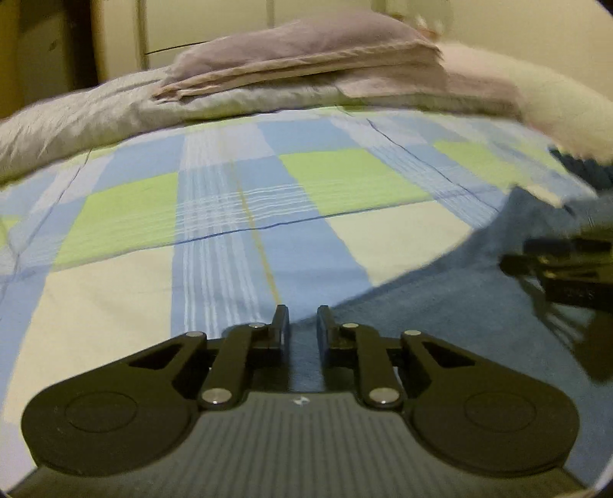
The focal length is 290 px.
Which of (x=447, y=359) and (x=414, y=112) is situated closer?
(x=447, y=359)

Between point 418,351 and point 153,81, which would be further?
point 153,81

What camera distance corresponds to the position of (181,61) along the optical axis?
0.518 metres

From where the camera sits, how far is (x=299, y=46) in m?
0.553

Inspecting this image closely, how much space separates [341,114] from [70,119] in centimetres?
60.7

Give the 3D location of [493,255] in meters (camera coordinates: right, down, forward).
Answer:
(0.161, 0.006, 0.204)

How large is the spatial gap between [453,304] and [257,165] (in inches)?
12.03

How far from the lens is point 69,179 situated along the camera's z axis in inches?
14.80

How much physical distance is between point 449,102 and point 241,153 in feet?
2.139

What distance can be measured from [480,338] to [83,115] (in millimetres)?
732

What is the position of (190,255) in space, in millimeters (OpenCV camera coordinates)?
(-95, 6, 235)

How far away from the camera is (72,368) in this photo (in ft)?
0.448

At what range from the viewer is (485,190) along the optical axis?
0.347 meters

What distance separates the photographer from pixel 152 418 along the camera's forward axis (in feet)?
0.161

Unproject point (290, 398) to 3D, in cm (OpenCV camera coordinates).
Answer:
(-0.2, 3.6, 6.2)

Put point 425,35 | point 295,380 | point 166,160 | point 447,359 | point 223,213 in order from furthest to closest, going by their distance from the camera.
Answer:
point 425,35, point 166,160, point 223,213, point 295,380, point 447,359

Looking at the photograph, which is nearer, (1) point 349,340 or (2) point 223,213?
(1) point 349,340

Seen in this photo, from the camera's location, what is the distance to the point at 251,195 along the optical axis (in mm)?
317

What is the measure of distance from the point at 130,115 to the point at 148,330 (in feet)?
1.659

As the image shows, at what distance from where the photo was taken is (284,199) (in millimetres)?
311

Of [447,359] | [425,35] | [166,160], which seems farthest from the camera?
[425,35]

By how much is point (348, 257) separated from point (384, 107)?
0.572 meters

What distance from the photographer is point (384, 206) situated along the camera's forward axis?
0.305m
